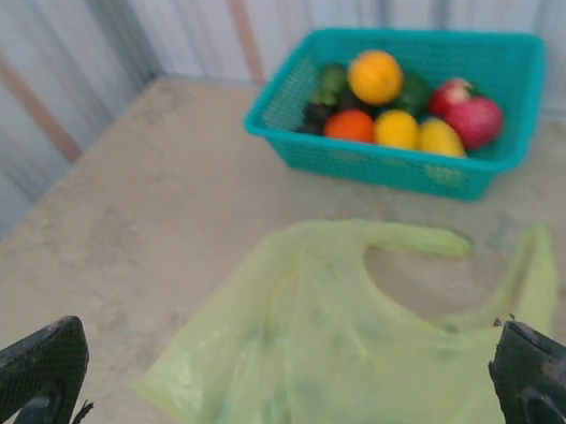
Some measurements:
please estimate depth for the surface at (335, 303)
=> 49.0 centimeters
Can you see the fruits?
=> yes
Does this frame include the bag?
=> yes
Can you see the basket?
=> yes
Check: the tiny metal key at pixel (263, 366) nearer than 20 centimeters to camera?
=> no tiny metal key in this image
